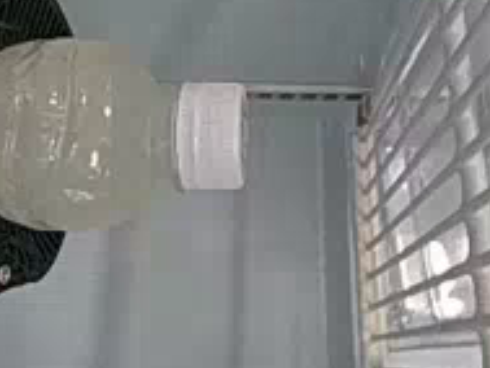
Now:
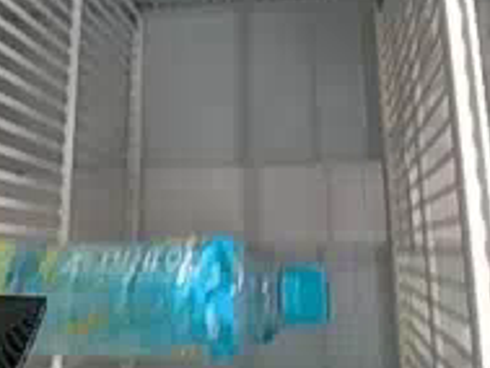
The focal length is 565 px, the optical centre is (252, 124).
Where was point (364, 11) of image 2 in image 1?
[329, 129]
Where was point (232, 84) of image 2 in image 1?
[95, 240]
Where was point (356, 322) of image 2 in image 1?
out of view
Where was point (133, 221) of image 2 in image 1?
out of view
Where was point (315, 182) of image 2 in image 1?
out of view
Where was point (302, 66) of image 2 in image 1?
[221, 216]
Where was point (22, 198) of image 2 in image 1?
out of view
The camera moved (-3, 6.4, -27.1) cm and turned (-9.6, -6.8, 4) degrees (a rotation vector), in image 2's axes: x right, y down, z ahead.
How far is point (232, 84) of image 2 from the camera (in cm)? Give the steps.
Match in image 1: (95, 240)
Lens distortion: small
With the camera's turn undone = (95, 240) rotated by (9.6, 6.8, -4) degrees = (173, 150)
Shift in y = 150 - 84 = 66 px
Pixels from centre = 150 - 124 = 26 px
Depth = (focal length · move down - pixels from centre · move ahead) / shift = (565 · 6.4 - 26 · (-27.1)) / 66 = (3616 - (-704.6)) / 66 = 4320.6 / 66 = 65.5 cm
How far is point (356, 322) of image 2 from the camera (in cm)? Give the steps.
Match in image 1: out of view, so can't triangulate
Estimated depth ≈ 57.3 cm
